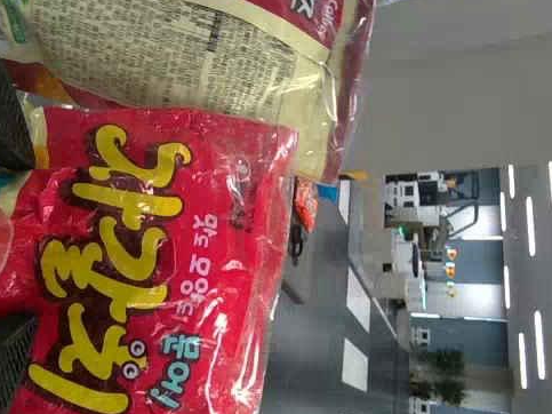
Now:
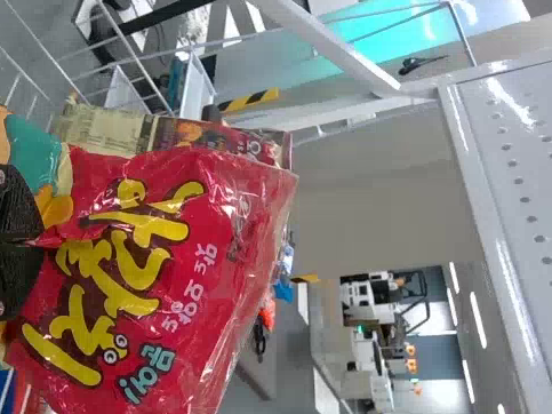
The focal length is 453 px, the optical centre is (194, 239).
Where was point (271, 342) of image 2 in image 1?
[308, 244]
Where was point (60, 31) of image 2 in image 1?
out of view
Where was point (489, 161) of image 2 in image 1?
out of view
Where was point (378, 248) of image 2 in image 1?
[440, 144]
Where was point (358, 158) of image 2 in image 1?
[433, 31]
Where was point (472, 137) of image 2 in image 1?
out of view
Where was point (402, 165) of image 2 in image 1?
[489, 40]
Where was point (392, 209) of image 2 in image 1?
[465, 98]
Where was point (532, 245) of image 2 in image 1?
out of view
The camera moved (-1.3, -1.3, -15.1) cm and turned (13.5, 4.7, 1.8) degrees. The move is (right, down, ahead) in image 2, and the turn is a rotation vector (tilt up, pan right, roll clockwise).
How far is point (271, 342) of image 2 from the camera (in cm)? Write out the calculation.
In image 1: (308, 244)
Lens distortion: small
Without the rotation = (308, 244) rotated by (-13.5, -4.7, -1.8) degrees = (274, 349)
Shift in y = 349 - 342 = 7 px, too small to triangulate
Depth by eye ≈ 170.3 cm
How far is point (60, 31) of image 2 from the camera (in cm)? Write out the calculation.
In image 1: out of view, so can't triangulate
Depth by eye ≈ 204.0 cm
